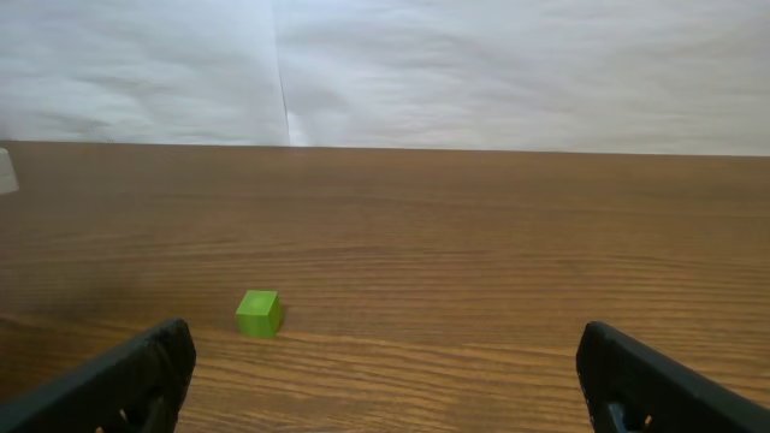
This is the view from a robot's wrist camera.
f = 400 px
Q: need to line the fingers up with the green cube, which way, left or right?
a) left
b) right
A: a
Q: Ignoring left-right and up-down, how far ahead of the fingers along the gripper's pointing direction is the green cube?
a) 0.042 m
b) 0.159 m
c) 0.082 m
A: b
